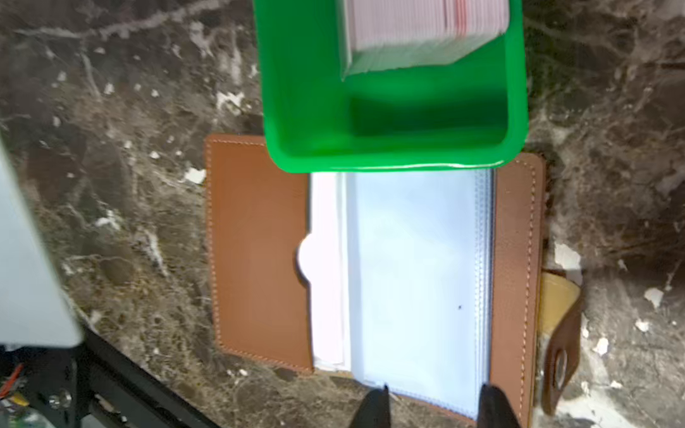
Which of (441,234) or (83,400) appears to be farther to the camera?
(83,400)

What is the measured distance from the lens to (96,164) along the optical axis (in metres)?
0.32

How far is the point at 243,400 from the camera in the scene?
0.27 m

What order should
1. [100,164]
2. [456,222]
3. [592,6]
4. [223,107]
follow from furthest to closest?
[100,164] → [223,107] → [456,222] → [592,6]

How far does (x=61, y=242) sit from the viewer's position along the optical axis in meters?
0.36

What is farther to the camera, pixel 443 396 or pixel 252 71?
pixel 252 71

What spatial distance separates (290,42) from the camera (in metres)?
0.16

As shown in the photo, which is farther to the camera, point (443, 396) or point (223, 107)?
point (223, 107)

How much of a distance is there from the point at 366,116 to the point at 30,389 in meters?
0.37

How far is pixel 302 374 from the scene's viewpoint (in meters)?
0.24

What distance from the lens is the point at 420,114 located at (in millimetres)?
169

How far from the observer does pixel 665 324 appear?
126 mm

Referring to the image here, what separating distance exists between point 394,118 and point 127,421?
11.81 inches

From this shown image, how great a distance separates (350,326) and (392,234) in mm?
48

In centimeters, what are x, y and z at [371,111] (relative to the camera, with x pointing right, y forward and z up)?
(1.4, 18.2, 4.1)

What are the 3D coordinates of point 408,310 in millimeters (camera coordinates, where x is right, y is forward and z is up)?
(29, 179, -37)

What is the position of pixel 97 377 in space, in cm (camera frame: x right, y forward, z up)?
(-16.9, 36.1, -10.7)

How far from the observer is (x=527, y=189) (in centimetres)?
14.1

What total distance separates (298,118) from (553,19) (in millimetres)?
99

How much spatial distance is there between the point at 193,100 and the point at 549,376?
21.6 centimetres

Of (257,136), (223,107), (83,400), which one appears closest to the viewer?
(257,136)

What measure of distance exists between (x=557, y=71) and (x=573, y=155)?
0.091ft

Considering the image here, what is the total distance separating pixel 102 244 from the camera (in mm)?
329
